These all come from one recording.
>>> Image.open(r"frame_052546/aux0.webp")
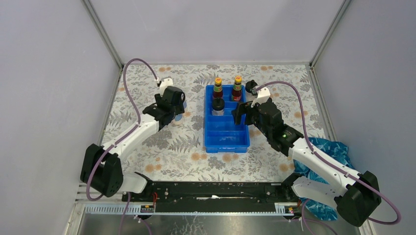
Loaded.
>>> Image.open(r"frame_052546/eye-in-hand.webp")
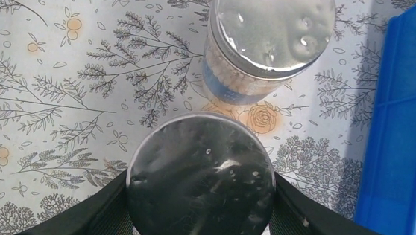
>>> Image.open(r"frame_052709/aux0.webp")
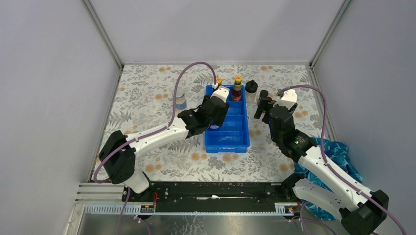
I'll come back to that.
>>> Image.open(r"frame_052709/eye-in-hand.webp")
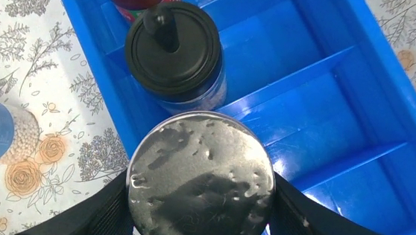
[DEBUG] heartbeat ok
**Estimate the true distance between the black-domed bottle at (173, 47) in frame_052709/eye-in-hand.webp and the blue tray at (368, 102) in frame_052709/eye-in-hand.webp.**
About 0.168 metres.

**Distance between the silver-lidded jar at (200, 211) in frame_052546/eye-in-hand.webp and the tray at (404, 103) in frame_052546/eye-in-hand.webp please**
roughly 0.214 metres

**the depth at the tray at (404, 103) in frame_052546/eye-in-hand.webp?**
Estimated at 0.251 metres.

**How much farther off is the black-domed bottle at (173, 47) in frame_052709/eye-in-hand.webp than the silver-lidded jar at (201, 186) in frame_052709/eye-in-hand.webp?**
0.079 metres more distance.

